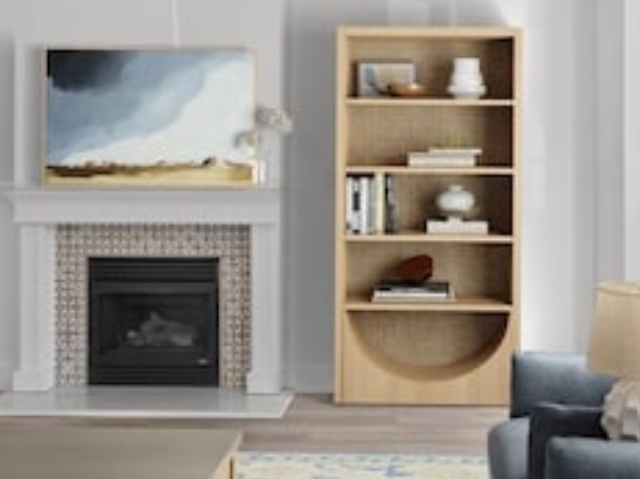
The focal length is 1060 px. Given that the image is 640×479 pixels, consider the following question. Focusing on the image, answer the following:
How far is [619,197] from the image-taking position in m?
5.20

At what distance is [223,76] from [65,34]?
951 millimetres

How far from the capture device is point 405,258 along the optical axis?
5958 millimetres

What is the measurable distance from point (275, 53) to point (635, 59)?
2.03m

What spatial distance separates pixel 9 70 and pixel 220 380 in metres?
2.13

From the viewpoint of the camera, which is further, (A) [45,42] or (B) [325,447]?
(A) [45,42]

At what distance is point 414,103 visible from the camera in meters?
5.67

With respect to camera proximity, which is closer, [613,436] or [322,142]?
[613,436]

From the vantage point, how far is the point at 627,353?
2.81 meters

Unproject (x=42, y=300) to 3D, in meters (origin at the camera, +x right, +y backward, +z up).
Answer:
(-1.52, -6.10, -0.32)

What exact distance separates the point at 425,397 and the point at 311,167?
1.41m

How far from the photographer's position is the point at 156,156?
5983 millimetres

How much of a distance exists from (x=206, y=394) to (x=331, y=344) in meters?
0.73

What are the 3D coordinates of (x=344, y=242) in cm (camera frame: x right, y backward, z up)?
(14, -575, -1)

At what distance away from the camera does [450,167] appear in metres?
5.67

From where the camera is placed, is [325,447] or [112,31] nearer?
[325,447]

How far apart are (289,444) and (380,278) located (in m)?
1.29

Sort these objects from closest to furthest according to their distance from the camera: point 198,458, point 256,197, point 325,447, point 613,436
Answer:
point 613,436
point 198,458
point 325,447
point 256,197

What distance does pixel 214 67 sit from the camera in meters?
5.92

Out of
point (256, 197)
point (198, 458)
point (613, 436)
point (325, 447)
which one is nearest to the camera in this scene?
point (613, 436)

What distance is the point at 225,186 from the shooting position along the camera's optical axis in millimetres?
5906

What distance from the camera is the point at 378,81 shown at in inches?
229

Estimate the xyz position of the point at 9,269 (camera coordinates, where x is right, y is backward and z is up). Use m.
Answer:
(-1.75, -6.27, -0.16)
